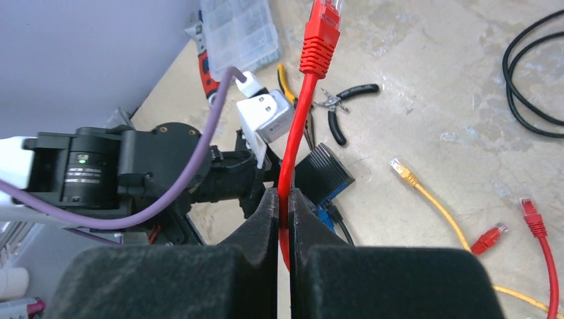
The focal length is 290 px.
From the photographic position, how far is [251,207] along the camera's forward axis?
329 mm

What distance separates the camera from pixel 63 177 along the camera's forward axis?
0.241m

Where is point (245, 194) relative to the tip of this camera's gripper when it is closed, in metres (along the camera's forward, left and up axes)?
(0.174, 0.045, -0.008)

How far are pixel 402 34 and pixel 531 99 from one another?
0.599 feet

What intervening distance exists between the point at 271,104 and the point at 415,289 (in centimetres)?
25.8

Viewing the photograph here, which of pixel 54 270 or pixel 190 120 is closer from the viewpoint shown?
pixel 190 120

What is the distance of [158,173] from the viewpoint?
21.7 centimetres

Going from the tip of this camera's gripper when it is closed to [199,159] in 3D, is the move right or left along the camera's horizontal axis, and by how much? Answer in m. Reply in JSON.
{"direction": "left", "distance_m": 0.064}

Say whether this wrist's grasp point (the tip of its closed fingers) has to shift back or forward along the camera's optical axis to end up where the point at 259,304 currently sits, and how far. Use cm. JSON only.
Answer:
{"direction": "back", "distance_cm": 9.7}

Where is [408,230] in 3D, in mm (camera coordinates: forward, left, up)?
(358, -151, -84)

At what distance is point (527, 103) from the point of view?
0.324 metres

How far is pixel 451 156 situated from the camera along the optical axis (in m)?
0.355

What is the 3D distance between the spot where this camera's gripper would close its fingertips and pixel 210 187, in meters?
0.167

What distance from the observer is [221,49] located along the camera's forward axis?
524 mm

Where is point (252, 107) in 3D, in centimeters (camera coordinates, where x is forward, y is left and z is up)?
(28.4, 3.4, 5.5)

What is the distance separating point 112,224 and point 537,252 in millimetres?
404

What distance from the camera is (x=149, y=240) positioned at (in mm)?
542

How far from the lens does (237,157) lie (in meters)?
0.317

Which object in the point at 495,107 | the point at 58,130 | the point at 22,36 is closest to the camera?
the point at 495,107

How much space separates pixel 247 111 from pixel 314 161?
6.04 inches

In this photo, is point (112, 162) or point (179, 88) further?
point (179, 88)

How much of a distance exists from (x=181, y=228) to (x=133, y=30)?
423 mm

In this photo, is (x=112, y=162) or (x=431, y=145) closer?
(x=112, y=162)

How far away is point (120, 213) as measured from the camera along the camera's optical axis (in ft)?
0.791

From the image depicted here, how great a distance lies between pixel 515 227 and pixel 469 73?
194 mm

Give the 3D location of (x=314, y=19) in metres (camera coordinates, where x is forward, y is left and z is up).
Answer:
(0.120, -0.011, 0.060)

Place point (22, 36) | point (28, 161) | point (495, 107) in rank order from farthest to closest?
1. point (22, 36)
2. point (495, 107)
3. point (28, 161)
